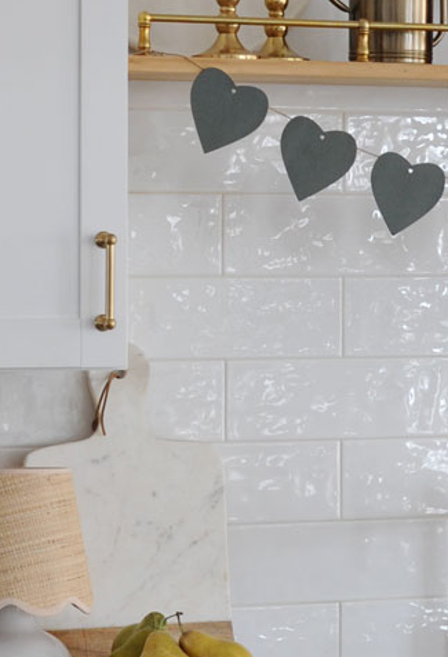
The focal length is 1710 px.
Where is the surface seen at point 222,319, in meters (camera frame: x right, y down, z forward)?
(0.00, -0.01, 2.41)

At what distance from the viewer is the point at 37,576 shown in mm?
2088

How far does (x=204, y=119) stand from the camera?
2.23 metres

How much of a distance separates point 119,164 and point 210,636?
2.01 feet

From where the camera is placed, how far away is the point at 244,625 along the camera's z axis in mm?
2432

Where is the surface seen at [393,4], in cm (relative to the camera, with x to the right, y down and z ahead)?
(23, -44, 237)

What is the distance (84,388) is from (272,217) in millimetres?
364

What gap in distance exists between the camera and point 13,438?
232 cm

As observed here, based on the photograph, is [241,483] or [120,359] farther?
[241,483]

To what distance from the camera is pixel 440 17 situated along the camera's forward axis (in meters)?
2.45

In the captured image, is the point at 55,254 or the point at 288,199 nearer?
the point at 55,254

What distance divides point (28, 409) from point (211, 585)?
0.36m

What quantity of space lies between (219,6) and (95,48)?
14.7 inches

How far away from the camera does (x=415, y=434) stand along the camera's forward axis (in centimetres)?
252

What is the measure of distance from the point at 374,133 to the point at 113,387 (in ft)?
1.76

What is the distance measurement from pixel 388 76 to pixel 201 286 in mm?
384

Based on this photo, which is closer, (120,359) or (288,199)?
(120,359)

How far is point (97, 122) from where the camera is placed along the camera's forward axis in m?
2.01

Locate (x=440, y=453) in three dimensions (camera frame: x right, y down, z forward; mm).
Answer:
(319, 184, 2535)

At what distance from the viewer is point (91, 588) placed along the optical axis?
7.47 ft

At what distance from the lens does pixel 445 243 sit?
8.29ft
